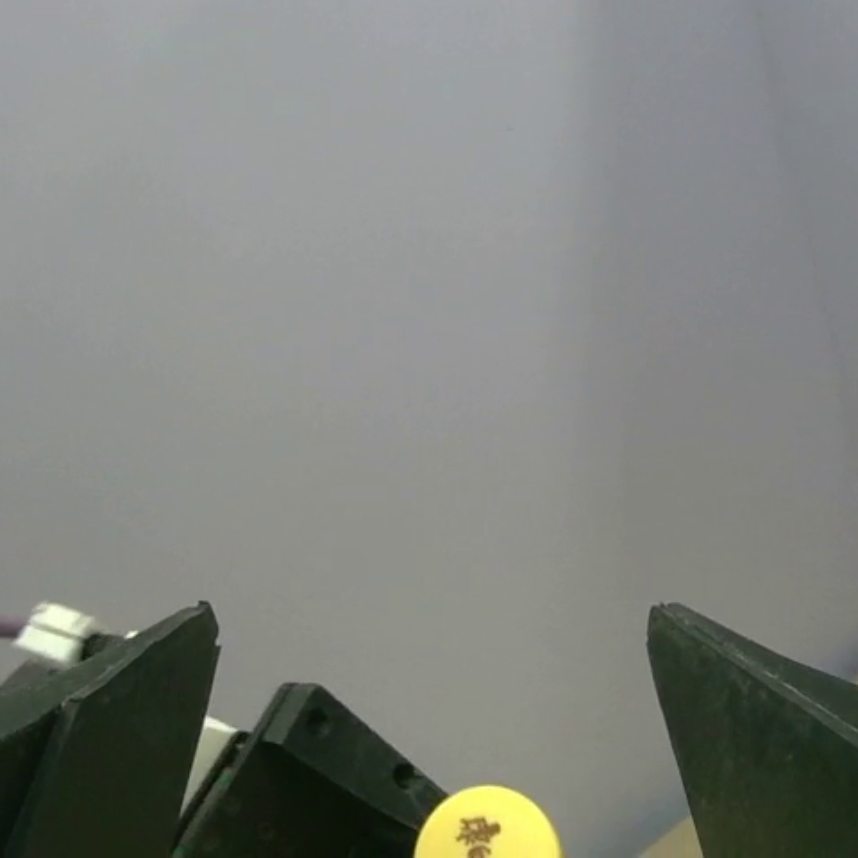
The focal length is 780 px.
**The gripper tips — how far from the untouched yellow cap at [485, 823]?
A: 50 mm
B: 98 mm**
A

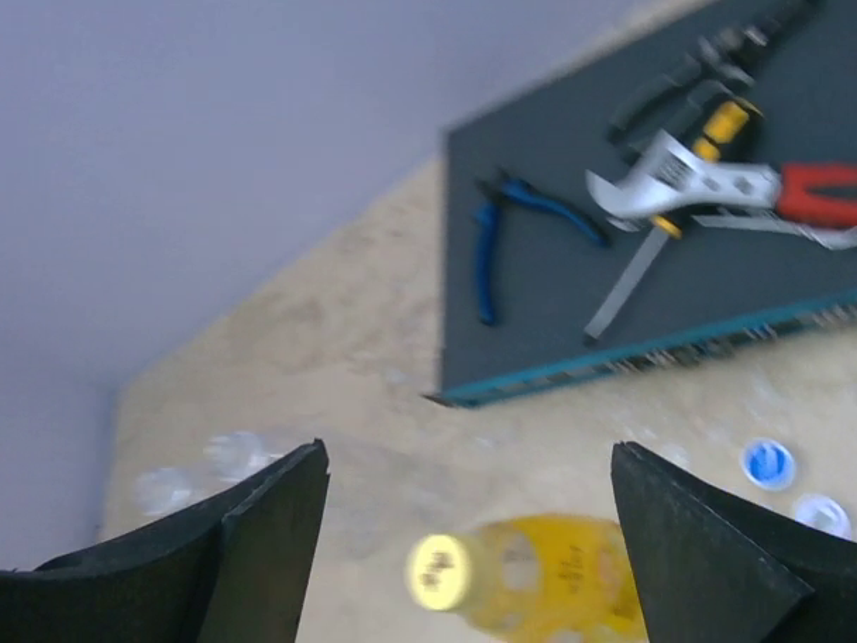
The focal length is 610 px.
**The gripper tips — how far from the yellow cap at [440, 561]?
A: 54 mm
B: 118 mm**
B

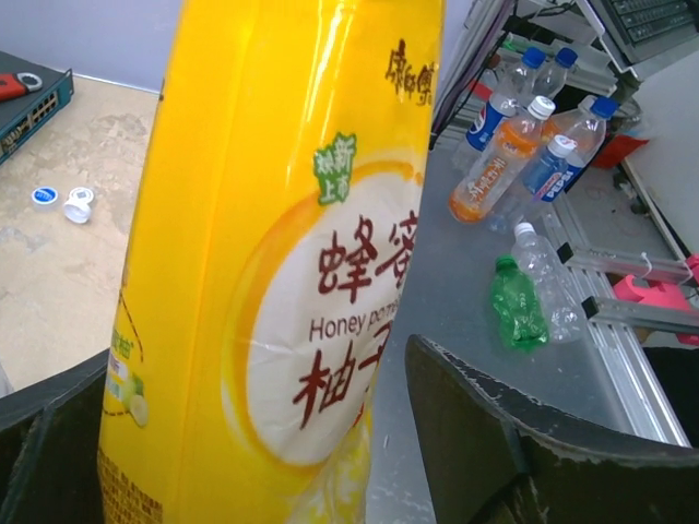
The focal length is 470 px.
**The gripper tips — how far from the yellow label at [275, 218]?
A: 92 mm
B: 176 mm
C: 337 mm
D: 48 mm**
A

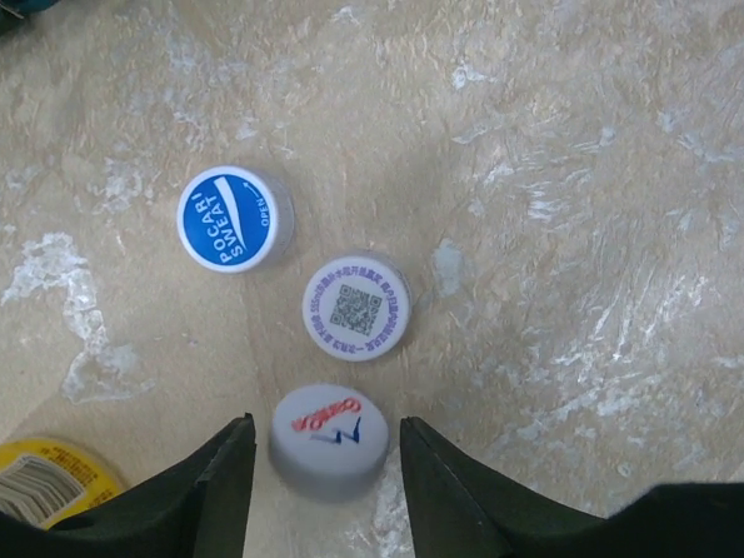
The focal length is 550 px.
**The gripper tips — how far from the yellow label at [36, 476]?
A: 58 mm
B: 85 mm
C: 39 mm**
B

